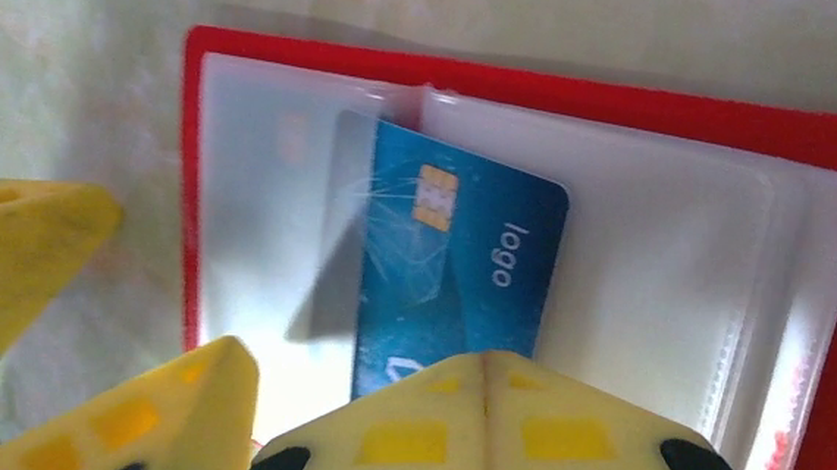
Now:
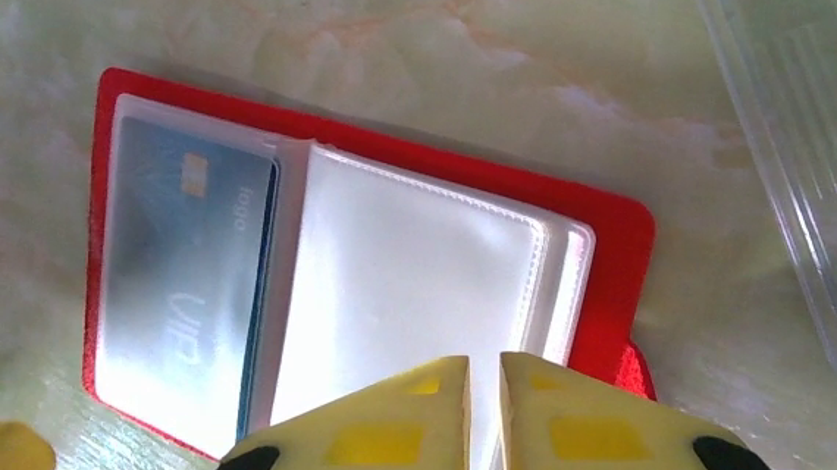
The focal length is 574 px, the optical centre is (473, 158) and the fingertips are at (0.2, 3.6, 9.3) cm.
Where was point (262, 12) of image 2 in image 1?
out of view
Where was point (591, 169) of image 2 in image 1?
[740, 75]
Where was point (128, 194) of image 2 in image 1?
[222, 168]
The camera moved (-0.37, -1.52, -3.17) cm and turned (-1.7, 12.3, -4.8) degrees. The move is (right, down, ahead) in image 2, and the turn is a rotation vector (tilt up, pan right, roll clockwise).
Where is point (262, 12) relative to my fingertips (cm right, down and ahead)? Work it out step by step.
Same point in image 1: out of view, so can't triangulate
Estimated depth: about 15.1 cm
Right of the camera = (x - centre x) * depth / focal length = (262 - 473) * 15.1 / 574 = -5.6 cm
Down from the camera = (y - centre y) * depth / focal length = (12 - 158) * 15.1 / 574 = -3.8 cm
Offset = (right, down, depth) - fingertips = (-5.6, -3.8, 15.1) - (0.2, 3.6, 9.3) = (-5.8, -7.4, 5.8) cm
Between the fingers? no
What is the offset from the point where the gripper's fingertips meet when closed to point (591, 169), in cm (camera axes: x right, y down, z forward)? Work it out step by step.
Same point in image 1: (740, 75)
Lens distortion: small
With the camera's turn undone = (740, 75) rotated by (1.7, -12.3, 4.8) degrees = (609, 80)
Parallax in y = 80 - 169 = -89 px
Pixels from centre = 80 - 158 = -78 px
Depth = (focal length * move down - pixels from centre * move ahead) / parallax = (574 * (-1.52) - (-78) * (-3.17)) / (-89) = (-872.48 - 247.26) / (-89) = -1119.74 / (-89) = 12.6 cm
Right of the camera = (x - centre x) * depth / focal length = (591 - 473) * 12.6 / 574 = 2.6 cm
Down from the camera = (y - centre y) * depth / focal length = (169 - 158) * 12.6 / 574 = 0.2 cm
Offset = (right, down, depth) - fingertips = (2.6, 0.2, 12.6) - (0.2, 3.6, 9.3) = (2.4, -3.4, 3.3) cm
Between the fingers? no
